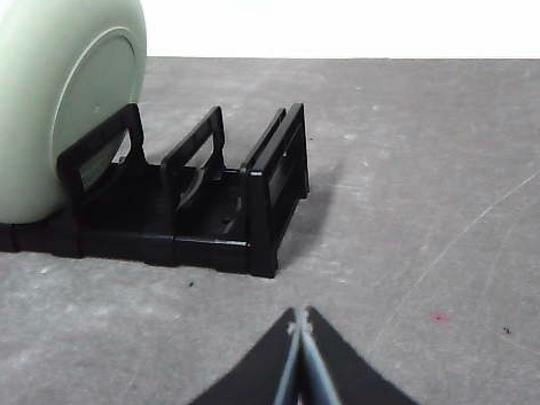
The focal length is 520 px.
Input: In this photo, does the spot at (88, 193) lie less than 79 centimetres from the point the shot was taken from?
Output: Yes.
